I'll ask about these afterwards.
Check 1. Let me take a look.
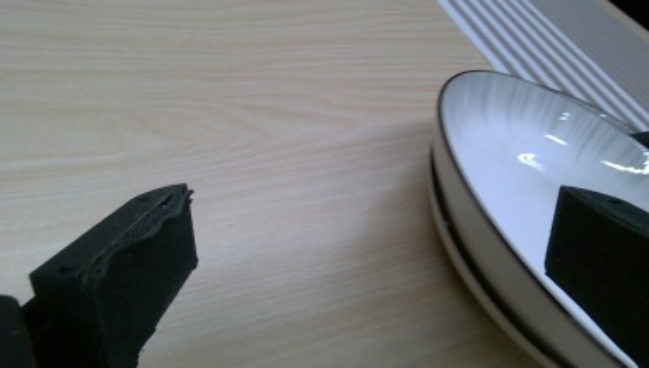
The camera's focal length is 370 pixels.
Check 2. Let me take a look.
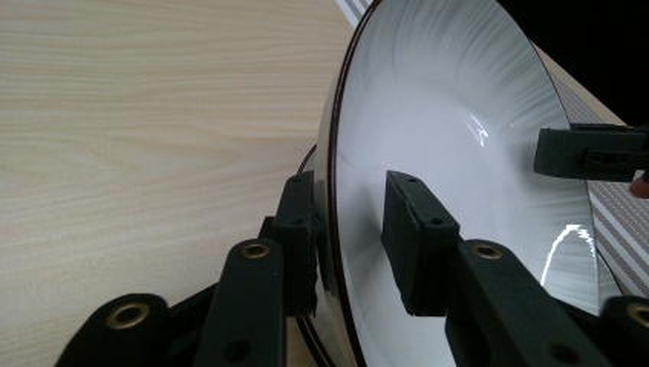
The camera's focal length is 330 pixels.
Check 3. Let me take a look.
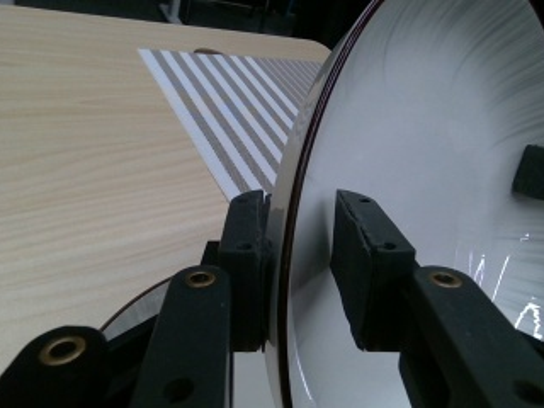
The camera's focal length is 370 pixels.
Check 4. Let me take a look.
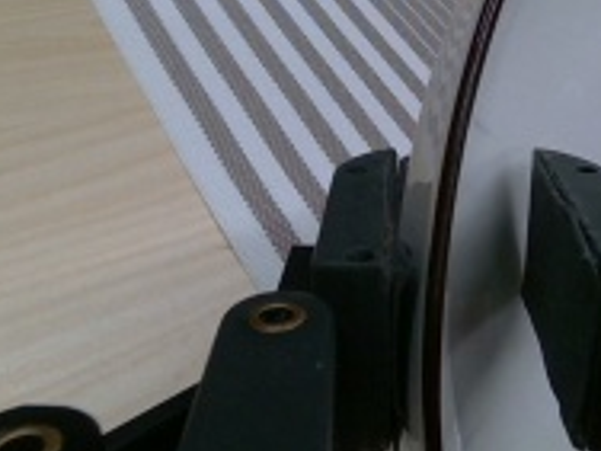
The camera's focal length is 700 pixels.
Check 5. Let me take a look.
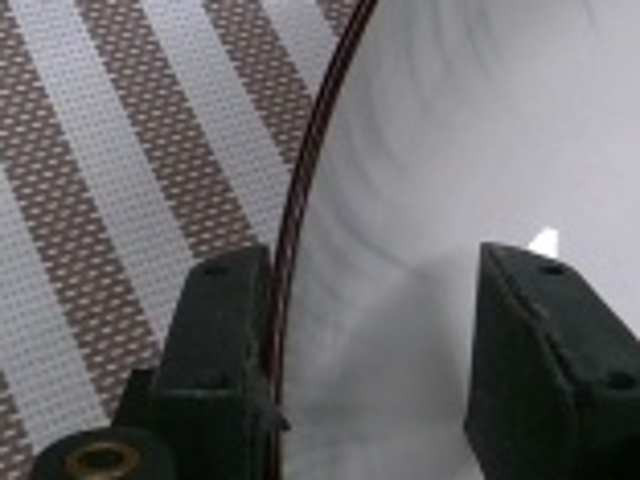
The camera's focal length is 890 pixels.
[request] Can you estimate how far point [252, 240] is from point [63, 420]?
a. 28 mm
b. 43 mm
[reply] b.
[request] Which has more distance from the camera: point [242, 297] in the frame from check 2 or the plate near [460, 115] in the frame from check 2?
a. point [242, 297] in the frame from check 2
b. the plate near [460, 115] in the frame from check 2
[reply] b.
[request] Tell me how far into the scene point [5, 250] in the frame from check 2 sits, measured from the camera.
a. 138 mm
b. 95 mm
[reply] a.
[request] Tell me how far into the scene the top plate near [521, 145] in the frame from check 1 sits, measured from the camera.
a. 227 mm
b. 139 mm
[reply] a.
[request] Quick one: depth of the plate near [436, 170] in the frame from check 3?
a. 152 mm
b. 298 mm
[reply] a.
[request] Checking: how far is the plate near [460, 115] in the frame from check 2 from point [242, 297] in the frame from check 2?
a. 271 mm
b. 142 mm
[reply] b.
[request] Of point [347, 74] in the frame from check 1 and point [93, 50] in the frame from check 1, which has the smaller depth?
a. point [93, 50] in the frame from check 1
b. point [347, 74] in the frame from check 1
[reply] a.
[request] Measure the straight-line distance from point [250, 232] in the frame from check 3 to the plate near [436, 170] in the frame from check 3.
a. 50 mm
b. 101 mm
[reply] b.
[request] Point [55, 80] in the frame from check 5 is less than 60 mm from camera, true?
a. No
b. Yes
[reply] a.
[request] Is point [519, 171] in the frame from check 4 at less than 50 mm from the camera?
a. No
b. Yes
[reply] a.
